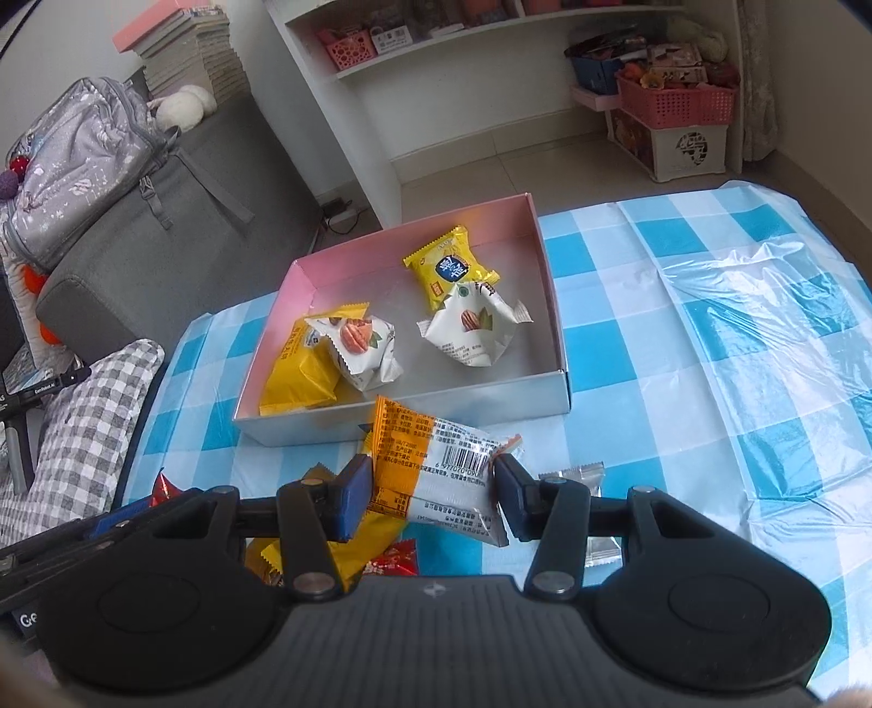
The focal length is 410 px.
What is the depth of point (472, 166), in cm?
116.0
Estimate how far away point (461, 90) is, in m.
1.004
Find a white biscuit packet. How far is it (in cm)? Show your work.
Position in the image: (473, 325)
Endpoints: (446, 296), (504, 349)
Size in the image = √((504 − 446)² + (349 − 296)²) = 79 px
Physical size ≈ 5.2 cm
Depth = focal length × physical size ÷ size in the image = 410 × 5.2 ÷ 79 = 27.0 cm
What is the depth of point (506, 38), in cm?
86.5
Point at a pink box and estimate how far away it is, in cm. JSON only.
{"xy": [528, 384], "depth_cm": 22.8}
